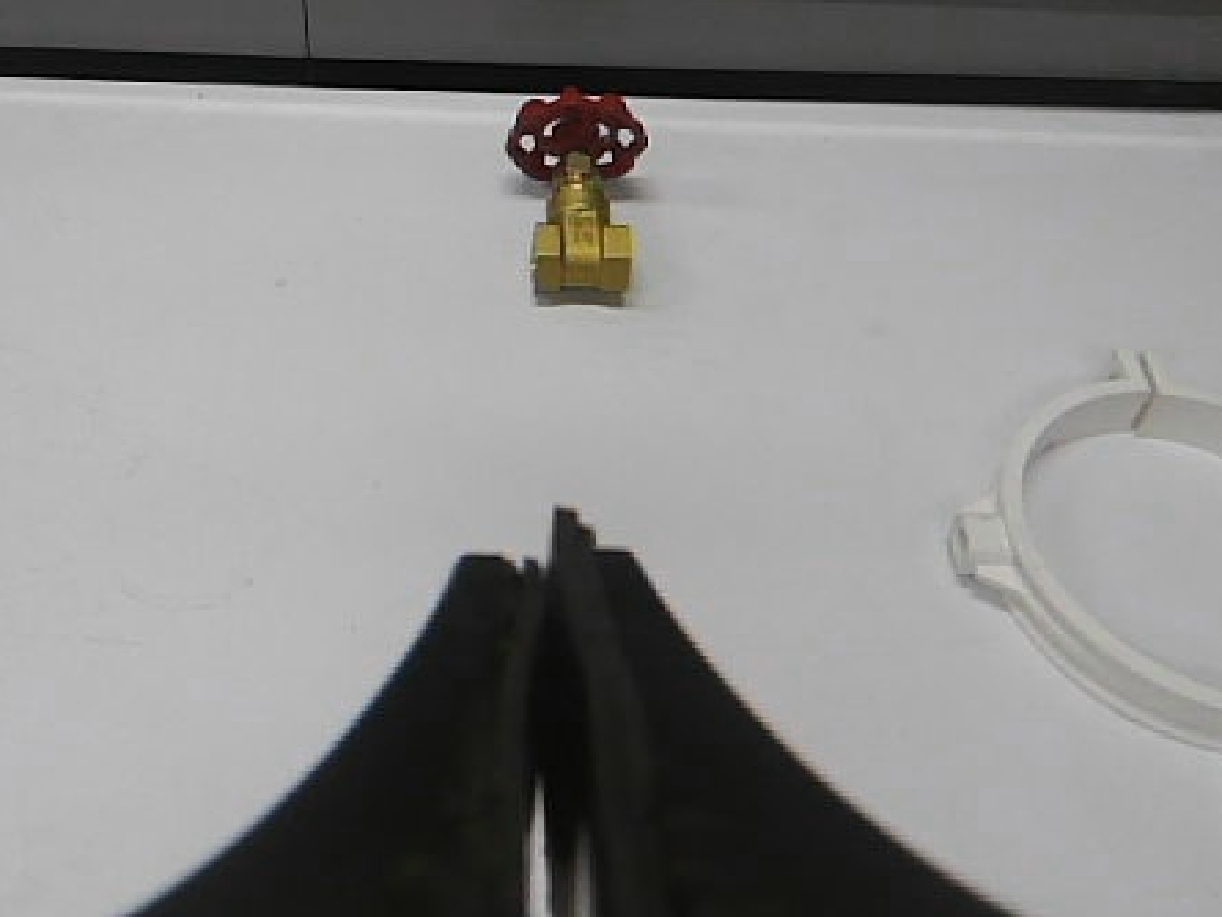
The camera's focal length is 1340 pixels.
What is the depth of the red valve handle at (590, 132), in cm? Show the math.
Actual span ≈ 5.0 cm
Edge pixels: (508, 136), (643, 131)
Span in the image = sqrt((643 - 508)^2 + (136 - 131)^2) = 135 px
Depth = focal length * actual span / span in the image = 1340 * 5.0 / 135 = 49.6 cm
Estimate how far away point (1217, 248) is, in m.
0.52
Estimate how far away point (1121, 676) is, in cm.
37.3
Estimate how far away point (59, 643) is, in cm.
37.6
